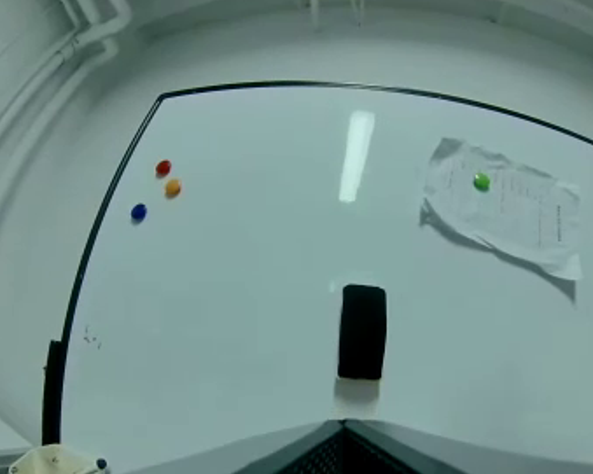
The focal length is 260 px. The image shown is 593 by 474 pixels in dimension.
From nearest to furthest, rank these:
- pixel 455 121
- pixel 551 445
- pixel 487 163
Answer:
pixel 551 445, pixel 487 163, pixel 455 121

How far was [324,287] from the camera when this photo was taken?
0.342m

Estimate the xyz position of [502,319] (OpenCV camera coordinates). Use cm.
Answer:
(28.7, 10.4, 28.8)

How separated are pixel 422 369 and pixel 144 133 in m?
0.685

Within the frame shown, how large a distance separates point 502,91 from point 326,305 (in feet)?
2.264

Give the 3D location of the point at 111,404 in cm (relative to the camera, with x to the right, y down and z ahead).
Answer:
(-28.0, 22.5, 30.0)

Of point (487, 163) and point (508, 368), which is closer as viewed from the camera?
point (508, 368)

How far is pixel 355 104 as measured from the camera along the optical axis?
51.2 cm

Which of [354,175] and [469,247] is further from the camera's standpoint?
[354,175]

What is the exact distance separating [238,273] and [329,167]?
0.736ft

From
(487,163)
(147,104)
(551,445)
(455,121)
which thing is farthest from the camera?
(147,104)

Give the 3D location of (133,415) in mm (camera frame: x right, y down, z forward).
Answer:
(-237, 232, 290)

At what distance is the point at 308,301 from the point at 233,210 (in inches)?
7.38

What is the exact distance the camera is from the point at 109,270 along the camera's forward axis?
15.84 inches

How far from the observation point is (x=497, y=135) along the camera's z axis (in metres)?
0.451

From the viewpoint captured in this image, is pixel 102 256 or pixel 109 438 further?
pixel 102 256

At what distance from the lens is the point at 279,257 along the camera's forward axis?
0.370 metres

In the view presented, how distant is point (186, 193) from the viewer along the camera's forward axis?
0.449 m

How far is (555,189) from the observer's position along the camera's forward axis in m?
0.368

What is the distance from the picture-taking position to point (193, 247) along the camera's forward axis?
397 millimetres

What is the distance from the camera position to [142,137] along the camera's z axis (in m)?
0.547

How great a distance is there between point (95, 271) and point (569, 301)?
2.576ft

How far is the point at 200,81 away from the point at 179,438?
2.393 ft
